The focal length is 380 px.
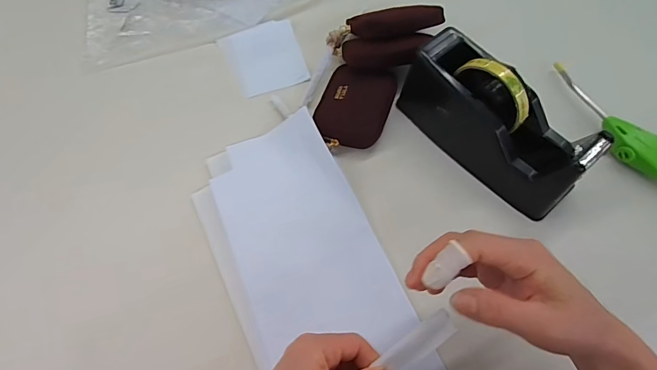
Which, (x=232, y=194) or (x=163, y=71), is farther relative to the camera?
(x=163, y=71)

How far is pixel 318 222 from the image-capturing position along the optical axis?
0.398 metres

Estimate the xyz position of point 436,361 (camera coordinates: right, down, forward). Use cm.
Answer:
(9.4, 15.4, 34.5)

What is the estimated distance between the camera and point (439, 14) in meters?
0.467

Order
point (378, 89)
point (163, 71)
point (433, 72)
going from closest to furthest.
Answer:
point (433, 72)
point (378, 89)
point (163, 71)

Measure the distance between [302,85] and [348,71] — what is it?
2.35 inches

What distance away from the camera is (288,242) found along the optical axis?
0.392m

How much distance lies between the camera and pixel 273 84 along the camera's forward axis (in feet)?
1.567

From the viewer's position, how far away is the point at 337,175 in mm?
414

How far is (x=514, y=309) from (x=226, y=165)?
31.2cm

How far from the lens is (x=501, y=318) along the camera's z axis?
244 millimetres

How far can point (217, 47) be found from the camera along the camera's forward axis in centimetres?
51.6

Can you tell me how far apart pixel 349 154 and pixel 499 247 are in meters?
0.221

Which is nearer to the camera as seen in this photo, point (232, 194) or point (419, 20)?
point (232, 194)

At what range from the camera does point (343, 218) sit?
398 mm

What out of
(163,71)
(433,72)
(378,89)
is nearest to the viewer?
(433,72)

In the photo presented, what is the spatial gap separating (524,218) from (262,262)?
27.4cm

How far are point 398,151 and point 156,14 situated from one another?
38.8cm

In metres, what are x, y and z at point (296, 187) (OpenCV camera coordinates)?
(-0.035, 0.002, 0.412)

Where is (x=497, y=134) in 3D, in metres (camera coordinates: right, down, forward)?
(0.162, -0.049, 0.369)

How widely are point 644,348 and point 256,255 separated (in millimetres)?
311

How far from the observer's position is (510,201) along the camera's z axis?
40.8 cm
